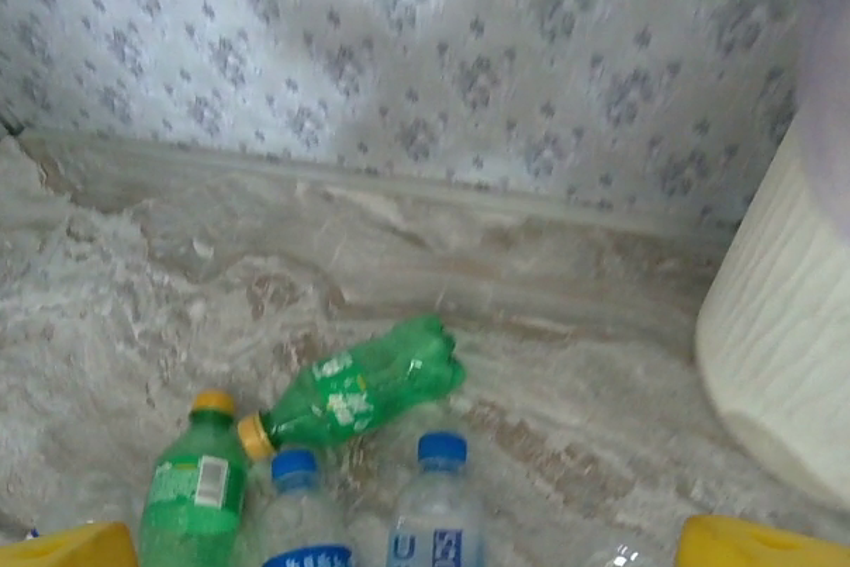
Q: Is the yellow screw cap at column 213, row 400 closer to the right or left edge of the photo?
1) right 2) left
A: 2
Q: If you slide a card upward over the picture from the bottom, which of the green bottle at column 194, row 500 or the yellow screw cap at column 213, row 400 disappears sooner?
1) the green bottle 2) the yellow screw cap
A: 1
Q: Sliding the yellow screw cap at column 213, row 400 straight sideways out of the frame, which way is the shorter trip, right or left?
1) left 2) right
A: 1
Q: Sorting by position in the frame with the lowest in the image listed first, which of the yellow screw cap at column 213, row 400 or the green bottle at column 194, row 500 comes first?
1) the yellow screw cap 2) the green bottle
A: 2
